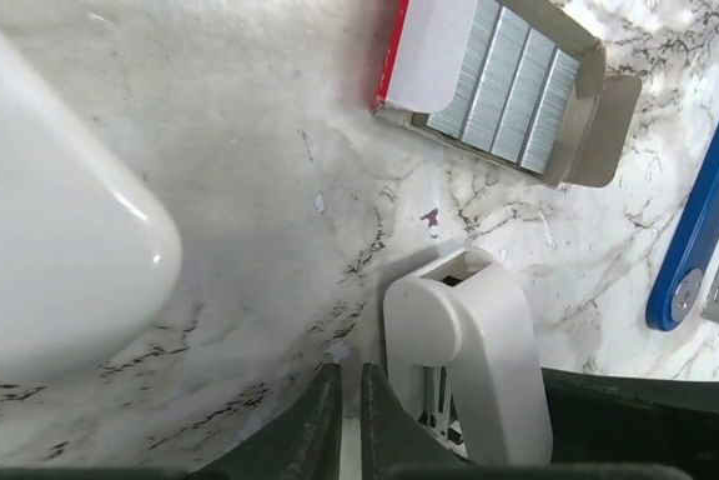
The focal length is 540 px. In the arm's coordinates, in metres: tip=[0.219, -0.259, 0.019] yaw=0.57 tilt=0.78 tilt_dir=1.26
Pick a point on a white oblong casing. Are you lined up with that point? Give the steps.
White oblong casing: at (14, 249)
Spot straight below the gripper: (336, 364)
Offset right in the image ≈ -0.071 m
Offset up in the image ≈ 0.060 m
Image right, in the arm's axes = (cos(yaw), sin(yaw)) = (cos(0.57), sin(0.57)) = (0.842, 0.540)
Image up, in the arm's axes = (-sin(yaw), cos(yaw)) = (-0.540, 0.842)
Move = offset right × image right + offset up × image up = -0.071 × (0.842, 0.540) + 0.060 × (-0.540, 0.842) = (-0.092, 0.012) m
Target = tip + move = (0.219, -0.259) + (-0.092, 0.012) = (0.127, -0.247) m
Distance to move = √((-0.092)² + 0.012²) = 0.093 m
Lined up (within 0.02 m)? 0.093 ≥ 0.02, so no
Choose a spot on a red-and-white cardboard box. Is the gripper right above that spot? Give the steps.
Red-and-white cardboard box: at (596, 138)
Spot straight below the gripper: (336, 364)
Offset right in the image ≈ 0.085 m
Offset up in the image ≈ 0.058 m
Image right, in the arm's axes = (cos(yaw), sin(yaw)) = (cos(0.57), sin(0.57)) = (0.842, 0.540)
Image up, in the arm's axes = (-sin(yaw), cos(yaw)) = (-0.540, 0.842)
Move = offset right × image right + offset up × image up = 0.085 × (0.842, 0.540) + 0.058 × (-0.540, 0.842) = (0.040, 0.095) m
Target = tip + move = (0.219, -0.259) + (0.040, 0.095) = (0.259, -0.164) m
Distance to move = √(0.040² + 0.095²) = 0.103 m
Lined up (within 0.02 m)? 0.103 ≥ 0.02, so no
